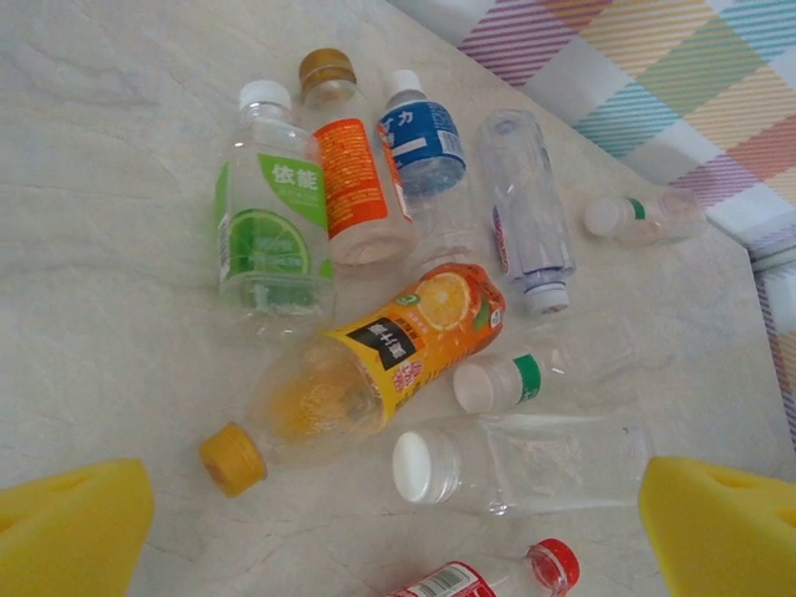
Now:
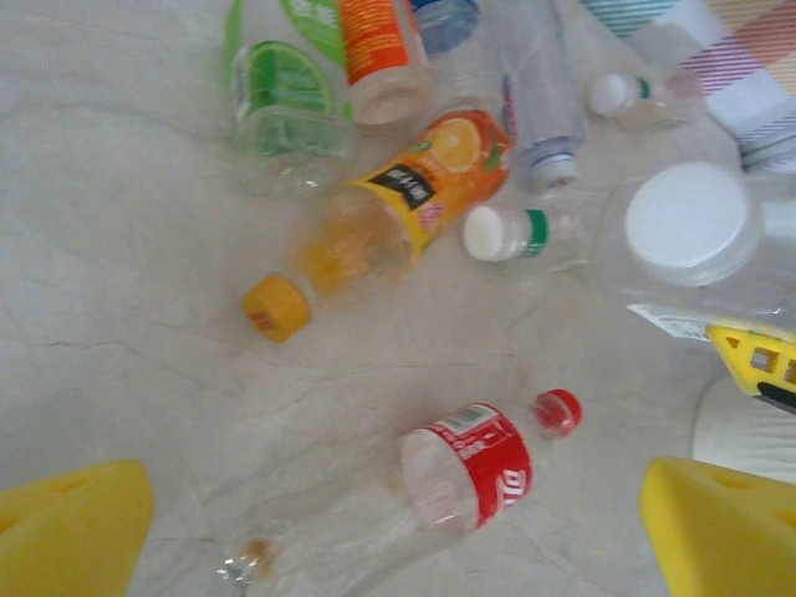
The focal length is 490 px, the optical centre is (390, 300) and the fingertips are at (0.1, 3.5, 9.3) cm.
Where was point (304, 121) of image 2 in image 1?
[280, 284]
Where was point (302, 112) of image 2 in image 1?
[278, 275]
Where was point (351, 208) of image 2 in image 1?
[324, 363]
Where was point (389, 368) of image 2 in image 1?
[367, 518]
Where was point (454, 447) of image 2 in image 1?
out of view
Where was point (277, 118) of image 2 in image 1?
[254, 283]
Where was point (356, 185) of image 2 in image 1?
[333, 338]
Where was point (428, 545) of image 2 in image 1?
out of view
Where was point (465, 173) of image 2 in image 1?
[450, 330]
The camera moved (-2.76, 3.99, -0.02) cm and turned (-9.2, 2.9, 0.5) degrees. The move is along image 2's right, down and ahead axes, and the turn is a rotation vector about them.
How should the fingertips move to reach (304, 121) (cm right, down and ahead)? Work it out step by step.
Same point in image 1: (280, 284)
Lens distortion: small
Corrected for the turn = (280, 284) rotated by (9.2, -2.9, -0.5) degrees = (251, 204)
Shift in y = 204 - 121 = 83 px
Pixels from centre = 204 - 300 = -96 px
Depth = (focal length × move down - pixels from centre × move ahead) / shift = (490 × 3.99 - (-96) × (-0.02)) / 83 = (1955.1 - 1.92) / 83 = 1953.18 / 83 = 23.5 cm
Right of the camera = (x - centre x) × depth / focal length = (304 - 390) × 23.5 / 490 = -4.1 cm
Down from the camera = (y - centre y) × depth / focal length = (121 - 300) × 23.5 / 490 = -8.6 cm
Offset = (right, down, depth) - fingertips = (-4.1, -8.6, 23.5) - (0.1, 3.5, 9.3) = (-4.2, -12.1, 14.2) cm
Between the fingers? no
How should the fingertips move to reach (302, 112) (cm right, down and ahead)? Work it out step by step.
Same point in image 1: (278, 275)
Lens distortion: small
Corrected for the turn = (278, 275) rotated by (9.2, -2.9, -0.5) degrees = (248, 195)
Shift in y = 195 - 112 = 83 px
Pixels from centre = 195 - 300 = -105 px
Depth = (focal length × move down - pixels from centre × move ahead) / shift = (490 × 3.99 - (-105) × (-0.02)) / 83 = (1955.1 - 2.1) / 83 = 1953 / 83 = 23.5 cm
Right of the camera = (x - centre x) × depth / focal length = (302 - 390) × 23.5 / 490 = -4.2 cm
Down from the camera = (y - centre y) × depth / focal length = (112 - 300) × 23.5 / 490 = -9.0 cm
Offset = (right, down, depth) - fingertips = (-4.2, -9.0, 23.5) - (0.1, 3.5, 9.3) = (-4.3, -12.5, 14.2) cm
Between the fingers? no
